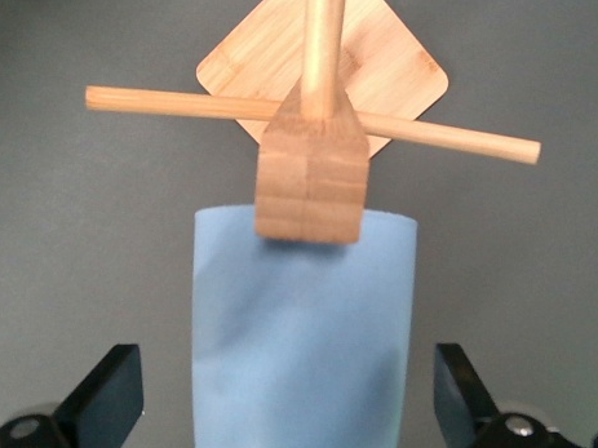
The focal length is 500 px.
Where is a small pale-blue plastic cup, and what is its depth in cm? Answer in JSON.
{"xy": [302, 324], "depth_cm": 13.6}
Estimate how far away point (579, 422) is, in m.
0.531
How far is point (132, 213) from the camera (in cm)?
48.5
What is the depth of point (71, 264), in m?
0.500
